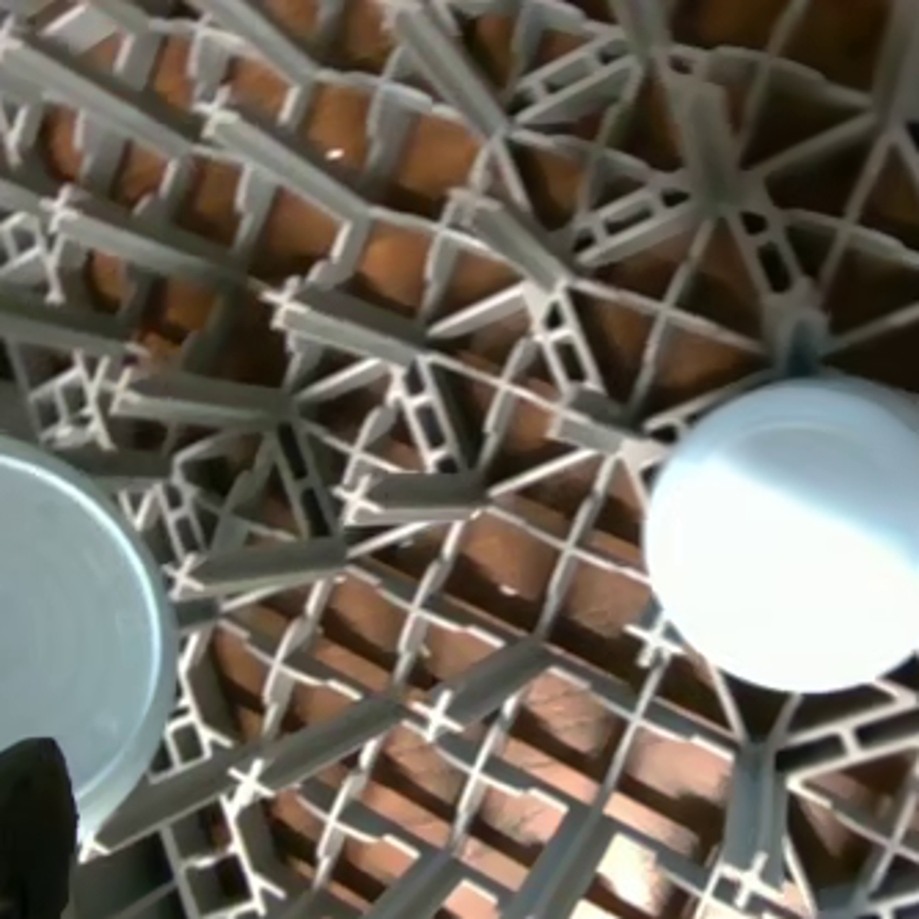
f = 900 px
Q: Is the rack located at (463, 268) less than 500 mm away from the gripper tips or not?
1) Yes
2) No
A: 1)
